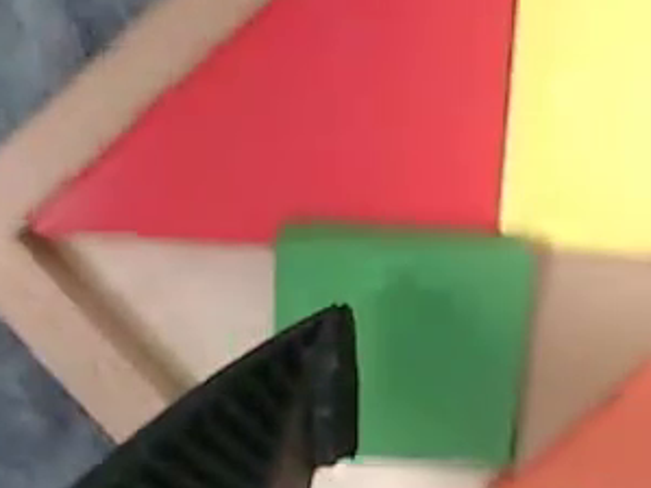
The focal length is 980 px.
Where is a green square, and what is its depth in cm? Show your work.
Position in the image: (443, 303)
Edge pixels: (390, 456), (408, 232)
Apparent span = √((408 - 390)² + (456 - 232)²) = 225 px
Real span ≈ 3.4 cm
Depth = focal length · real span / apparent span = 980 · 3.4 / 225 = 14.8 cm
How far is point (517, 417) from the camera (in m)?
0.150
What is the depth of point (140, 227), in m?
0.147
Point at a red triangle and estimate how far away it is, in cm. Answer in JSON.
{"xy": [355, 103], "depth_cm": 14.6}
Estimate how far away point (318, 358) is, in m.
0.115
